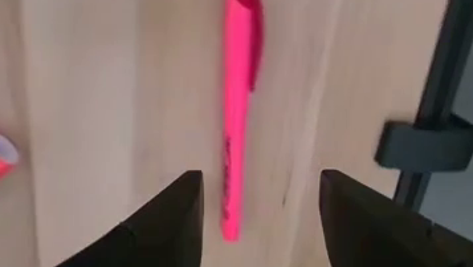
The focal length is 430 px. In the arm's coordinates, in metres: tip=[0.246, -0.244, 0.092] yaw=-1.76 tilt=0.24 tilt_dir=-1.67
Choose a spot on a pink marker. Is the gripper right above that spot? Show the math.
Pink marker: at (240, 101)
Where the gripper would land: (197, 91)
Offset right in the picture ~ 0.019 m
Offset up in the picture ~ -0.003 m
Picture right, in the arm's axes = (cos(yaw), sin(yaw)) = (cos(-1.76), sin(-1.76)) = (-0.188, -0.982)
Picture up, in the arm's axes = (-sin(yaw), cos(yaw)) = (0.982, -0.188)
Move = offset right * picture right + offset up * picture up = 0.019 * (-0.188, -0.982) + (-0.003) * (0.982, -0.188) = (-0.007, -0.018) m
New position = tip + move = (0.246, -0.244) + (-0.007, -0.018) = (0.239, -0.262) m
Length of the move = sqrt((-0.007)**2 + (-0.018)**2) = 0.019 m
Lined up (within 0.02 m)? 0.019 < 0.02, so yes
